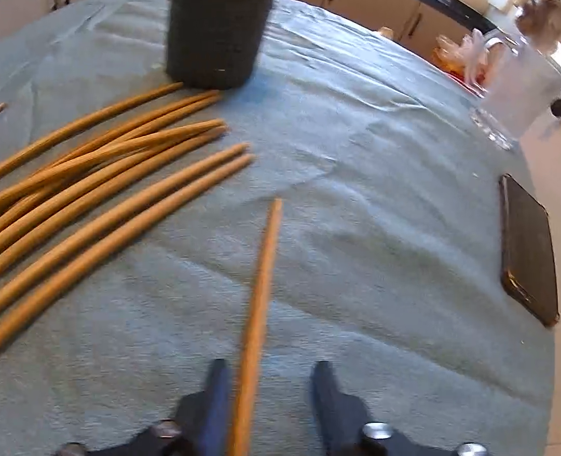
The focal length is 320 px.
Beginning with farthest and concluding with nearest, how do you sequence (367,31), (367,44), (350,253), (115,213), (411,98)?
(367,31) > (367,44) > (411,98) > (350,253) > (115,213)

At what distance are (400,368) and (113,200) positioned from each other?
173mm

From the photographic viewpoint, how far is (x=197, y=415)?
71mm

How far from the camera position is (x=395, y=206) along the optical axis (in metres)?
0.204

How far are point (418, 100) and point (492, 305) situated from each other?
241 mm

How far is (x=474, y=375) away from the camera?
5.88 inches

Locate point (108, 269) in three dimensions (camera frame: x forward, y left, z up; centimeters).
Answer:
(13.2, 7.9, -1.7)

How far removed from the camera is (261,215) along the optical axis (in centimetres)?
17.0

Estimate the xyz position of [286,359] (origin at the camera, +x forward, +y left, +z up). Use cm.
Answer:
(13.0, -0.3, -5.7)

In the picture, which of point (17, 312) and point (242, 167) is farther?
point (242, 167)

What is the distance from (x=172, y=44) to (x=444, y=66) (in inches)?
44.11

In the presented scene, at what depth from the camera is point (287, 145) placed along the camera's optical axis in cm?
20.9

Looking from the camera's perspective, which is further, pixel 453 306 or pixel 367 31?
pixel 367 31

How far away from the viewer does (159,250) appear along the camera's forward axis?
5.67 inches

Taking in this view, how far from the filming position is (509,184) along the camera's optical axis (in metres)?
0.275

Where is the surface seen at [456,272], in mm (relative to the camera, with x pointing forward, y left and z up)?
(189, -118, -25)

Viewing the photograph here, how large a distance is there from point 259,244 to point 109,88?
17.7cm

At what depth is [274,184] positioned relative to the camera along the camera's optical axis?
0.185 metres

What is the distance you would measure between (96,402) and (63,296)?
0.168 ft

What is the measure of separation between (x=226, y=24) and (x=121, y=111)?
0.304ft

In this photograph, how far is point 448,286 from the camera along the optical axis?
18.0cm

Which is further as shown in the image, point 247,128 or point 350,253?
point 247,128

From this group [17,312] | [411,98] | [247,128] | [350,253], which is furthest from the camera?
[411,98]
